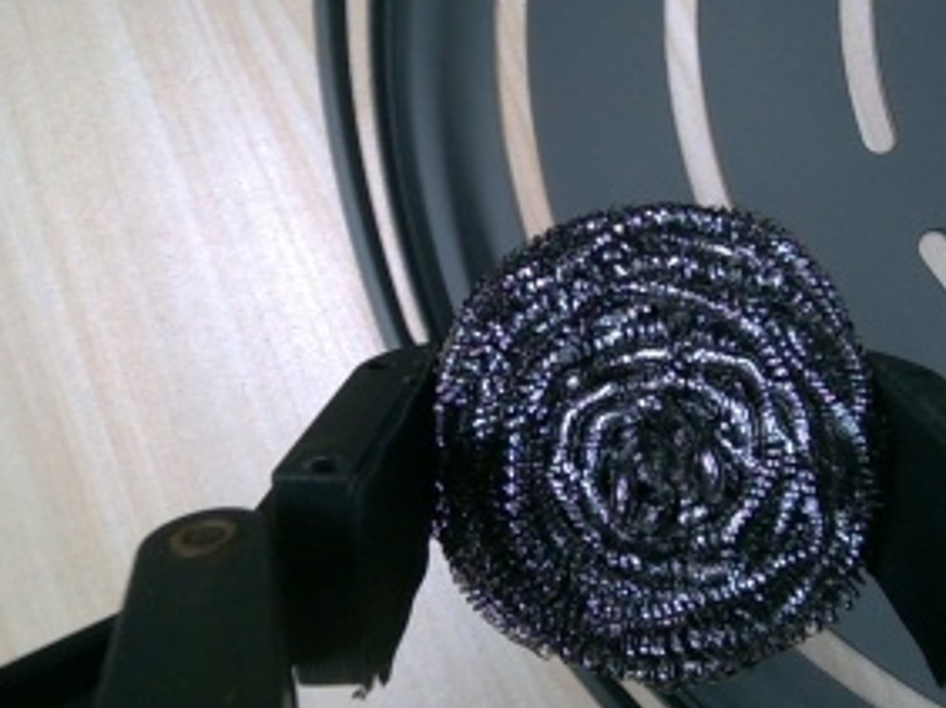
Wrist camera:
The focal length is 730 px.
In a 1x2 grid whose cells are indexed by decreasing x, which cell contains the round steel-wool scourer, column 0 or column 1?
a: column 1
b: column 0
b
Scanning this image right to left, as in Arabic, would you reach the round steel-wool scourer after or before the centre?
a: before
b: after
a
